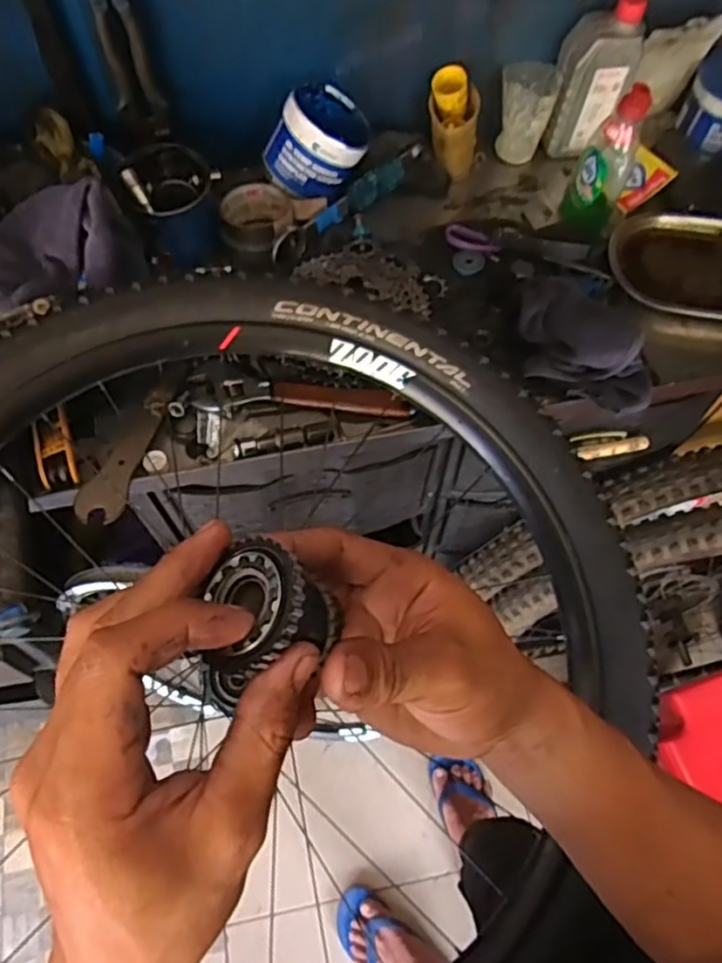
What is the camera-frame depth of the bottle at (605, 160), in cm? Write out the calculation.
Edges: (642, 83), (574, 233)
Actual span across the line of sight ≈ 18.9 cm
Span in pixels = √((642 - 574)² + (233 - 83)²) = 165 px
Focal length ≈ 670 px
Depth = focal length × actual span / span in pixels = 670 × 18.9 / 165 = 76.7 cm
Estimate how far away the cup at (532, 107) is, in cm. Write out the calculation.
Edges: (532, 61), (522, 165)
Actual span across the line of sight ≈ 12.9 cm
Span in pixels = √((532 - 522)² + (165 - 61)²) = 104 px
Depth = focal length × actual span / span in pixels = 670 × 12.9 / 104 = 83.1 cm
